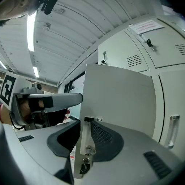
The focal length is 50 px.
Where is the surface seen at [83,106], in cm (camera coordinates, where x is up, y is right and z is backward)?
(-3.1, -2.1, -12.1)

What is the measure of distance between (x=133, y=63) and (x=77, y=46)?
1.72 m

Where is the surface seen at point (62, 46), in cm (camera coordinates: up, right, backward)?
(139.8, -86.8, -122.2)

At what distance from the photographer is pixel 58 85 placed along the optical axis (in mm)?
3698

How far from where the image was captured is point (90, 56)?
1354 millimetres

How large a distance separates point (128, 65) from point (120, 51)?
0.422ft

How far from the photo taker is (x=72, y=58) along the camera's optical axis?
172.9 cm

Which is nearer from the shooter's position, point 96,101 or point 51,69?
point 96,101

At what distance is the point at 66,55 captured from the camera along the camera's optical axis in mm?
1561

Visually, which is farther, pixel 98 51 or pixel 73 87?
pixel 73 87

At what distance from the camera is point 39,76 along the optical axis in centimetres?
260.8

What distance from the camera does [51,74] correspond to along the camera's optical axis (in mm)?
2654

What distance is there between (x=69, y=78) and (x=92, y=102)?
2.85 meters

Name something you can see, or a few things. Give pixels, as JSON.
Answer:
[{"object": "key", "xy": [85, 167]}]

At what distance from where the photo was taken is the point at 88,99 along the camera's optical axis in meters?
0.12

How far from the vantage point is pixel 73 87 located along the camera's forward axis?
2510mm

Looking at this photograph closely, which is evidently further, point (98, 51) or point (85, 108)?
point (98, 51)

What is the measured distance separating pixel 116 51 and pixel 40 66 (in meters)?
3.23
